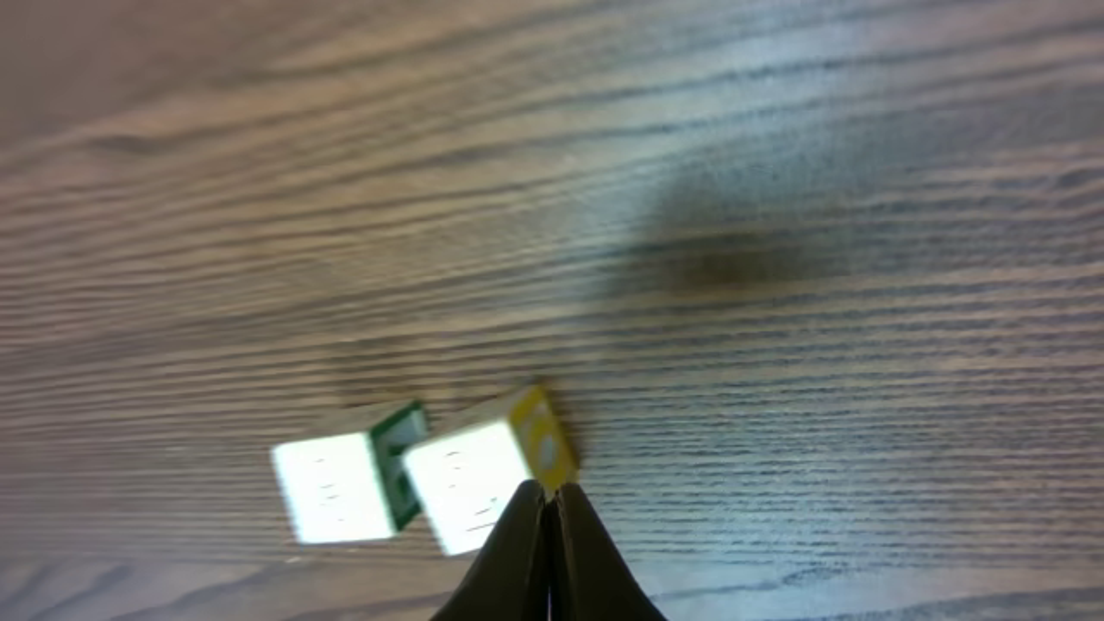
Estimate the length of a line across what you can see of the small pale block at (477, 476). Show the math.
Real size ≈ 4.1 cm
Opposite edges: (421, 502), (563, 437)
Size in pixels = √((563 − 421)² + (502 − 437)²) = 156 px
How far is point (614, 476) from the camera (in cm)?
15.8
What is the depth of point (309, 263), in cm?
17.4
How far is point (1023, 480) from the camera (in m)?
0.13
